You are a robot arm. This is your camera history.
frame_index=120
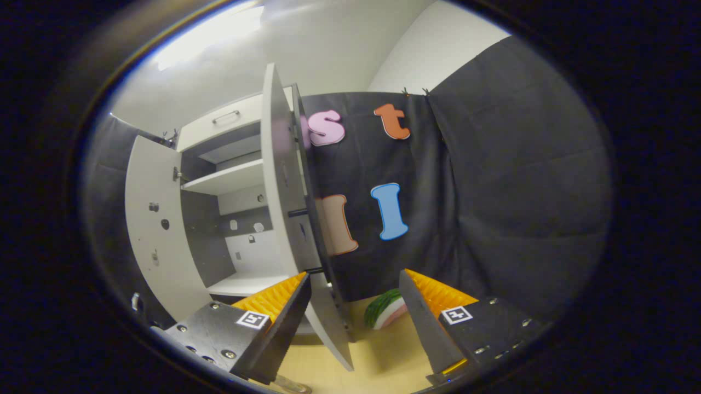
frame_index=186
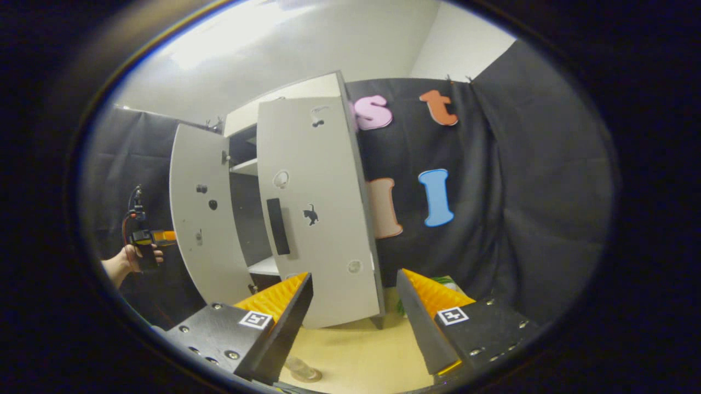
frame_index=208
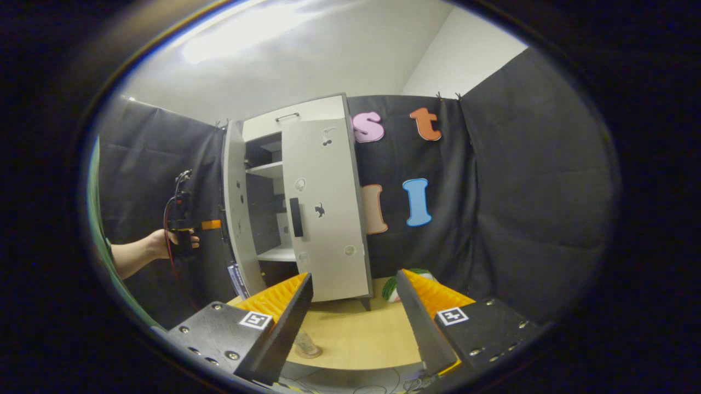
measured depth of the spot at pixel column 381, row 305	71.5 centimetres
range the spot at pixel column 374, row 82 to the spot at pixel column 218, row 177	244.3 centimetres
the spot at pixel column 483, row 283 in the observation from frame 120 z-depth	71.7 centimetres
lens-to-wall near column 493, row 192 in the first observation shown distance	66.9 centimetres
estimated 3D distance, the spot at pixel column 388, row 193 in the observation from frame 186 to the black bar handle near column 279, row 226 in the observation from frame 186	56.6 centimetres
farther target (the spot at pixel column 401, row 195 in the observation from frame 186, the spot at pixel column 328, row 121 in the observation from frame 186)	the spot at pixel column 401, row 195 in the observation from frame 186
